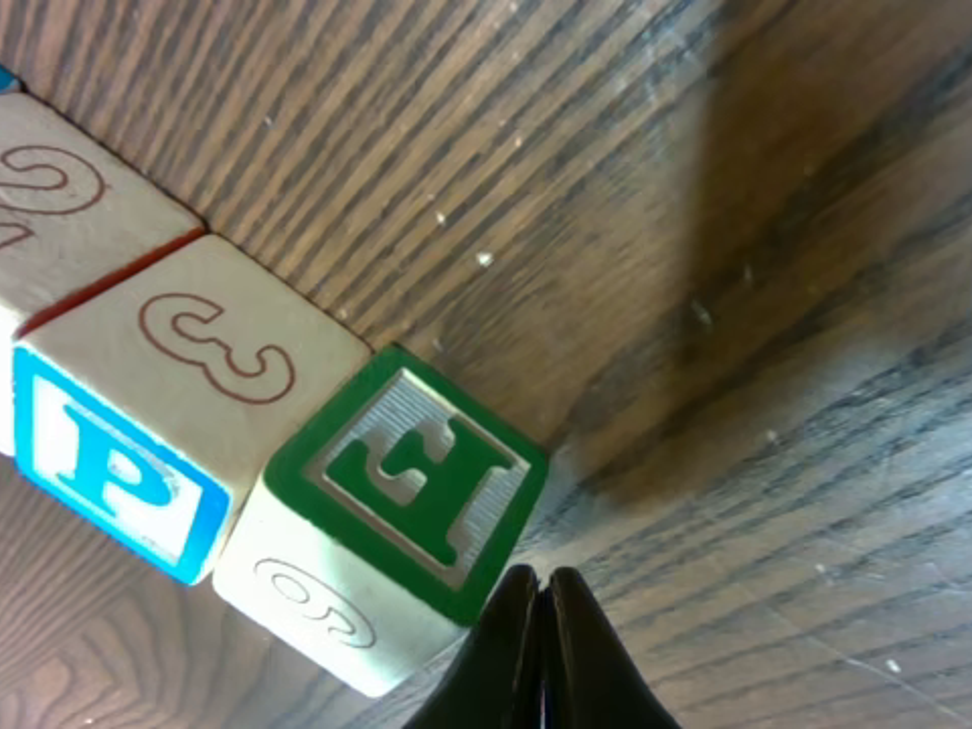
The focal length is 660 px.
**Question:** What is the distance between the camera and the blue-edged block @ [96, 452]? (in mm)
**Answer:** The blue-edged block @ [96, 452] sits about 83 mm away.

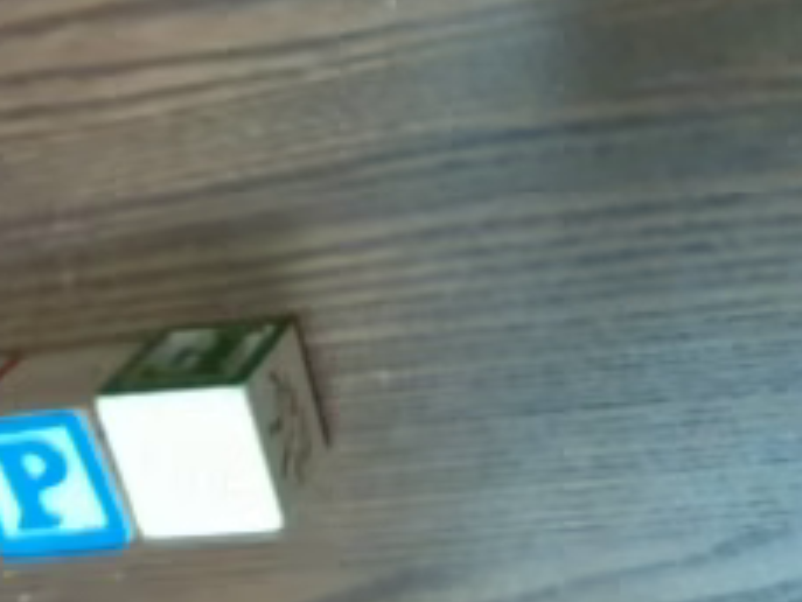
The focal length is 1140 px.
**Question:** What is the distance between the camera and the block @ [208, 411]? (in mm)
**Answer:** The block @ [208, 411] sits about 200 mm away.

